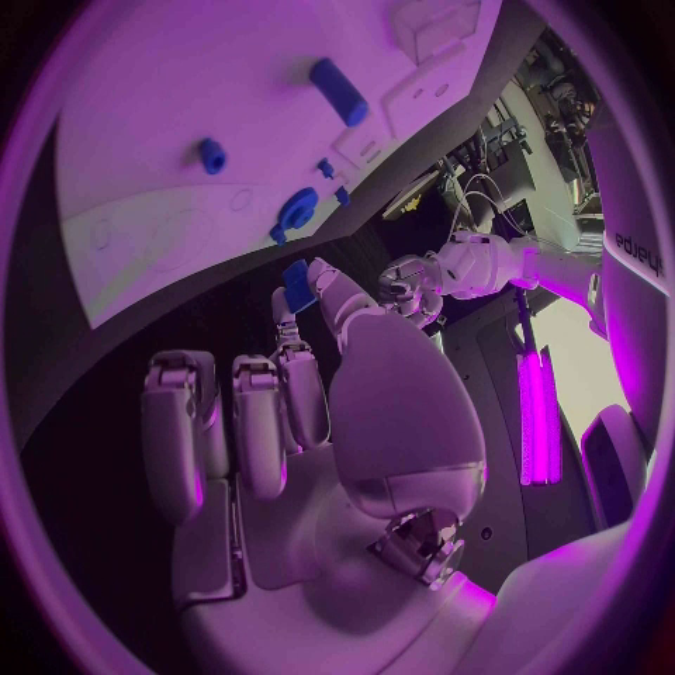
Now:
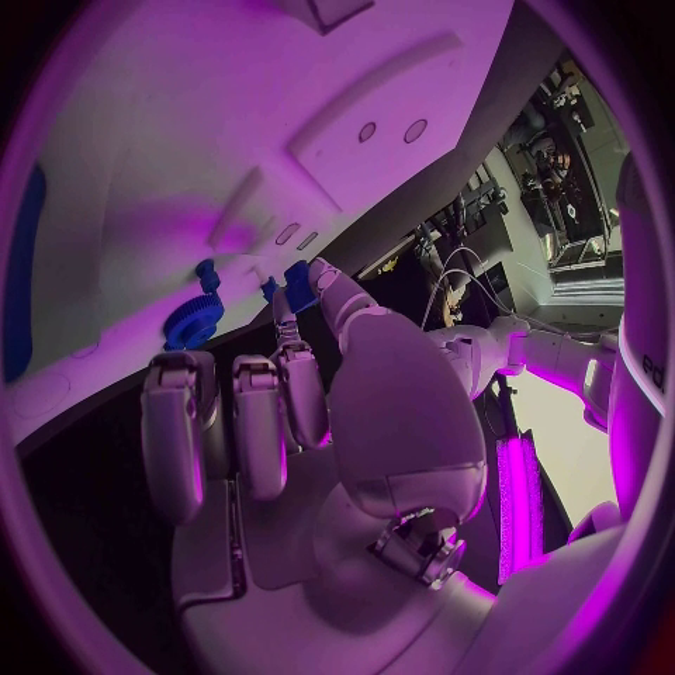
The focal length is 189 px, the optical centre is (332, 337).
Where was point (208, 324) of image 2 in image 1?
[311, 209]
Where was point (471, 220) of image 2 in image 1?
[493, 156]
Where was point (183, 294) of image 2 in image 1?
[304, 182]
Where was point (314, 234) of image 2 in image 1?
[378, 154]
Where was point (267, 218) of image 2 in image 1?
[364, 137]
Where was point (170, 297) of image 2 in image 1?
[298, 181]
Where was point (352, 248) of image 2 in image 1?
[392, 173]
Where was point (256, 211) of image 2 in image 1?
[362, 132]
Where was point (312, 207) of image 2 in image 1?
[382, 135]
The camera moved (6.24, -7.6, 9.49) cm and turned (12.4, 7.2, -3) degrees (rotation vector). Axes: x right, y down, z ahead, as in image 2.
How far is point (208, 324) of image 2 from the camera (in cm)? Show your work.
Same point in image 1: (311, 209)
Lens distortion: too large to triangulate
Estimated depth ≈ 15.3 cm
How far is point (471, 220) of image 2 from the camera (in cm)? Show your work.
Same point in image 1: (493, 156)
Lens distortion: too large to triangulate
Estimated depth ≈ 104.3 cm
